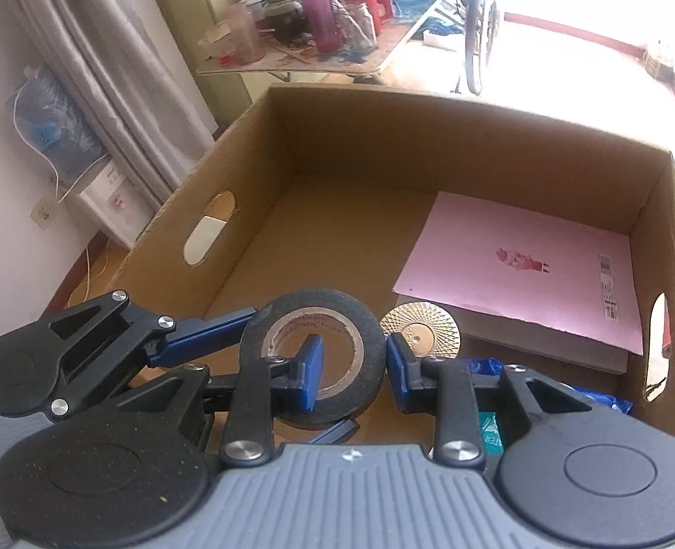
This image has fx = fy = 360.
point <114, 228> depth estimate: 114.2 centimetres
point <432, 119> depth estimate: 28.7 centimetres
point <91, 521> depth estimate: 3.5 centimetres
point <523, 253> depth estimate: 28.2 centimetres
